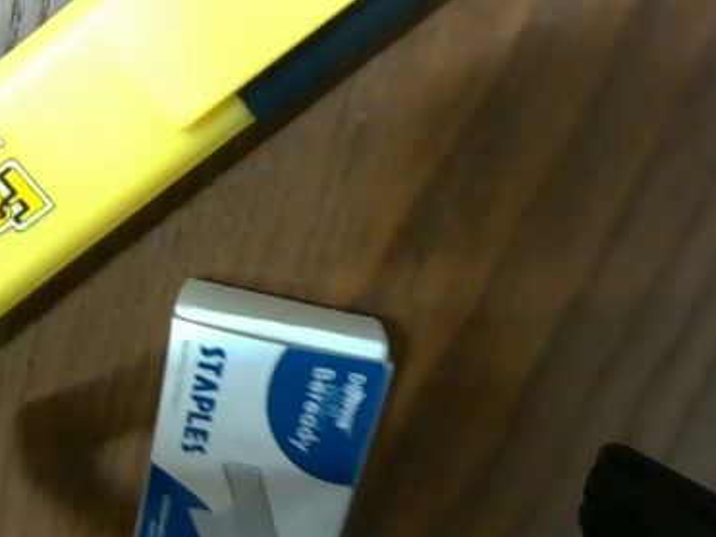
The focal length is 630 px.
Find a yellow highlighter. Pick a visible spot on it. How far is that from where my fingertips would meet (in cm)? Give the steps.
Where the fingertips would meet: pixel (273, 477), depth: about 9.5 cm
Yellow highlighter: pixel (207, 31), depth: about 7.1 cm
Forward = object depth - fingertip depth = 7.1 - 9.5 = -2.4 cm
Right of the fingertips: about -0.7 cm
Down from the fingertips: about -5.9 cm
Total distance = sqrt(forward^2 + right^2 + down^2) = sqrt((-2.4)^2 + (-0.7)^2 + (-5.9)^2) = 6.4 cm
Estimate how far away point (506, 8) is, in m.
0.09
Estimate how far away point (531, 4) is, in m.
0.09
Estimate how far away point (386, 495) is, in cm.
11.2
